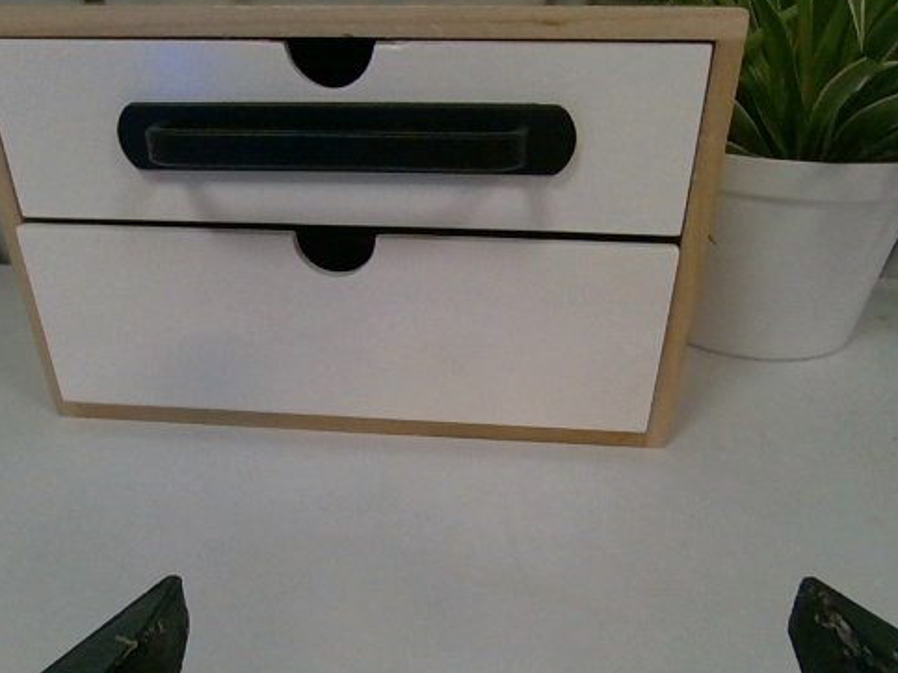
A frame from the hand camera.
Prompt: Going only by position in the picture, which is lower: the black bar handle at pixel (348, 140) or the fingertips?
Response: the fingertips

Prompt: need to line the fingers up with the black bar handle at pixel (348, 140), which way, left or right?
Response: left

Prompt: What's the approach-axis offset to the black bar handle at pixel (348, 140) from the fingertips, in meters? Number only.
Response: 0.248

